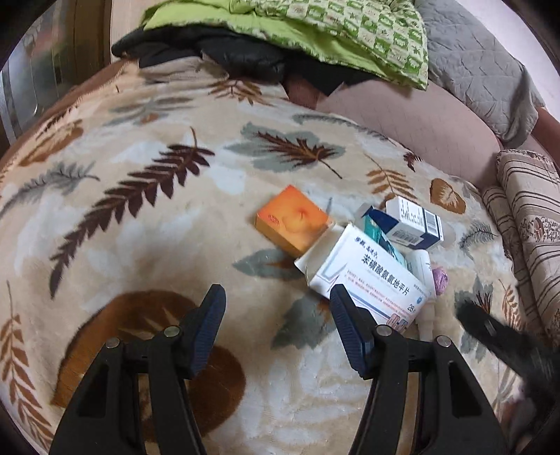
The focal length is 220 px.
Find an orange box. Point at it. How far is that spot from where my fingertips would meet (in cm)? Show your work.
Where the fingertips would meet: pixel (278, 289), depth: about 13.1 cm
Orange box: pixel (290, 220), depth: about 17.4 cm
Ahead = object depth - fingertip depth = 17.4 - 13.1 = 4.3 cm
Right of the fingertips: about 1.0 cm
Down from the fingertips: about -4.5 cm
Total distance = sqrt(ahead^2 + right^2 + down^2) = sqrt(4.3^2 + 1.0^2 + (-4.5)^2) = 6.3 cm
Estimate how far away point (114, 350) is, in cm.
5.4
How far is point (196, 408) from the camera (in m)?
0.096
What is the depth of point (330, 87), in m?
0.389
